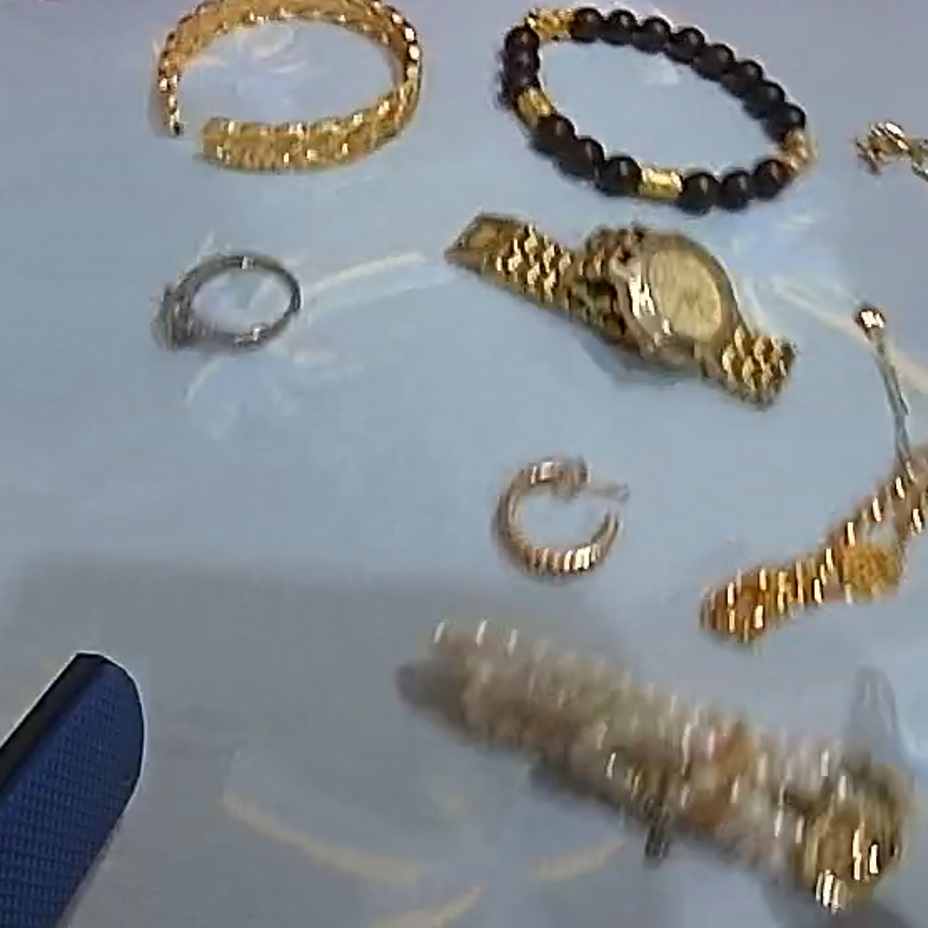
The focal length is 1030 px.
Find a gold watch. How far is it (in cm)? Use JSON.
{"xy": [656, 296], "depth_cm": 16.7}
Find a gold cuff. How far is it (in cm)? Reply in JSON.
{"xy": [239, 144], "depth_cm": 19.2}
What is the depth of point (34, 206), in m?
0.181
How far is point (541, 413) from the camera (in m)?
0.164
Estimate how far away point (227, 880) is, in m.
0.114
